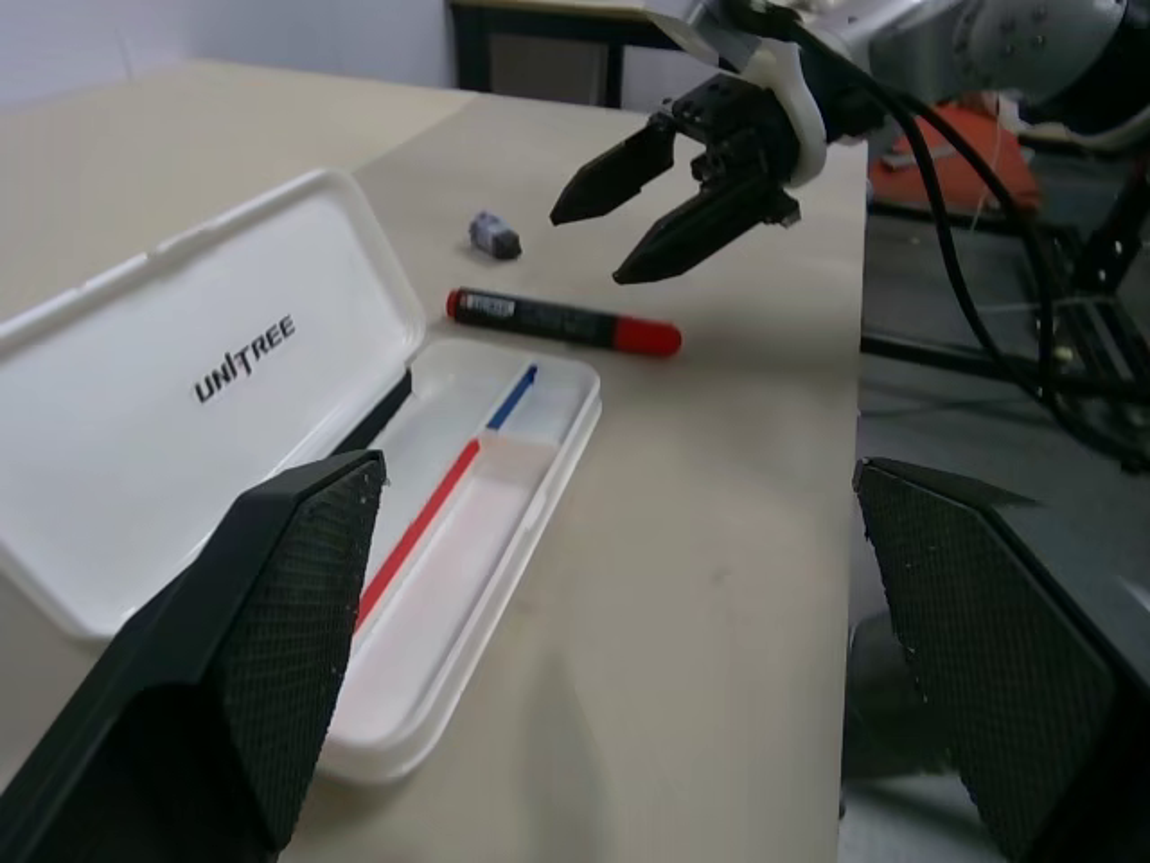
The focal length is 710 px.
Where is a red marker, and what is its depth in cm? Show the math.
Pixel: (505, 313)
Edge pixels: (449, 303), (679, 343)
Size in pixels = sqrt((679 - 449)**2 + (343 - 303)**2) = 233 px
True size ~ 12.7 cm
Depth = focal length * true size / size in pixels = 710 * 12.7 / 233 = 38.7 cm
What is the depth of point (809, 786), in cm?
19.9
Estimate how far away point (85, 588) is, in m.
0.205
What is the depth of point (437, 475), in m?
0.279
